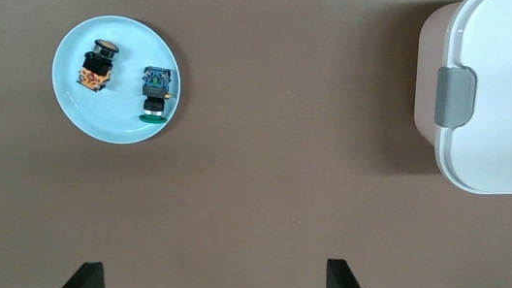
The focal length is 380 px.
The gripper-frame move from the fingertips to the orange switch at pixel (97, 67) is nineteen centimetres to the left, eleven centimetres up and thirty-six centimetres forward.
